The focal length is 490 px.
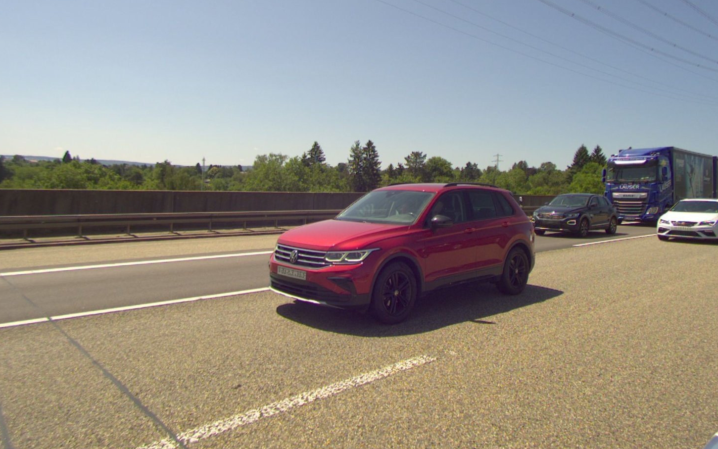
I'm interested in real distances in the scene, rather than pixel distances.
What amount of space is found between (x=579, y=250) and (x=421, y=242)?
9.06 metres

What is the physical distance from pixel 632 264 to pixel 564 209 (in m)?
6.90

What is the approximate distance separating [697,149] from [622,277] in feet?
78.2

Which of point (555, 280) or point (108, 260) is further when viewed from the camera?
point (108, 260)

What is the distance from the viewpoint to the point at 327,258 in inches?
221

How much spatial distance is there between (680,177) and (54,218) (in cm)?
2794

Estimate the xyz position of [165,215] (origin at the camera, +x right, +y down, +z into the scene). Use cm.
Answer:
(-601, -26, 1498)

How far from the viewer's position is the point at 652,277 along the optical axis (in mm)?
9184

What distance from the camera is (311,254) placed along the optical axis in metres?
5.80

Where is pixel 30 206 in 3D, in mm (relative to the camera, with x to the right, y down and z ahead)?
(-9330, -476, 13552)

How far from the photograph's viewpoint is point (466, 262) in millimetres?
6622

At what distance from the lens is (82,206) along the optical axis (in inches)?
568

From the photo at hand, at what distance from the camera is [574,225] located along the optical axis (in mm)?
17392

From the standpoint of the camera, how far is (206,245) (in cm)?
1322

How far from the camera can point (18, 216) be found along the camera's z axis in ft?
43.9

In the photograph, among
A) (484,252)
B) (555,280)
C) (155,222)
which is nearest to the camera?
(484,252)

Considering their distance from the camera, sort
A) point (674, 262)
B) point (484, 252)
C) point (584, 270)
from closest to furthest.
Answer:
point (484, 252) < point (584, 270) < point (674, 262)

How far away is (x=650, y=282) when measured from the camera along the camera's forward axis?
8.68 meters

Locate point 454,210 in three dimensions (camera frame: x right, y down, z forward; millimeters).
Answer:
(1351, -194, 7037)

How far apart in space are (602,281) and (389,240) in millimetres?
4921

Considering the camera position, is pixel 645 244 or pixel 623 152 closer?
pixel 645 244

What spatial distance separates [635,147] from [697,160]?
179 inches

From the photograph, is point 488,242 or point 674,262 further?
point 674,262
